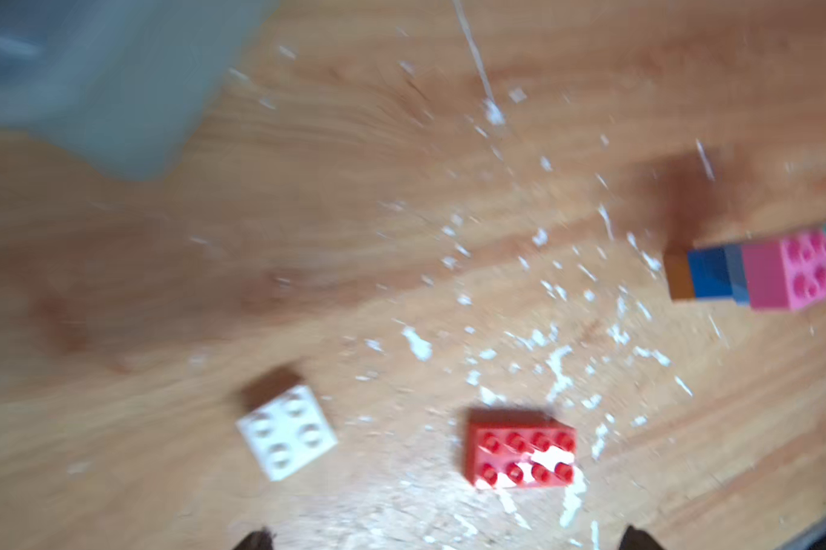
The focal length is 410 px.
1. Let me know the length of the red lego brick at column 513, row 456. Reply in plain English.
About 6.8 centimeters, I think.
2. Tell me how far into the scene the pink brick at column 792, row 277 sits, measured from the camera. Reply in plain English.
Looks like 19.5 centimeters.
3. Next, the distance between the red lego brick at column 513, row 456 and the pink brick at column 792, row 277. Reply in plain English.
The distance is about 16.2 centimeters.
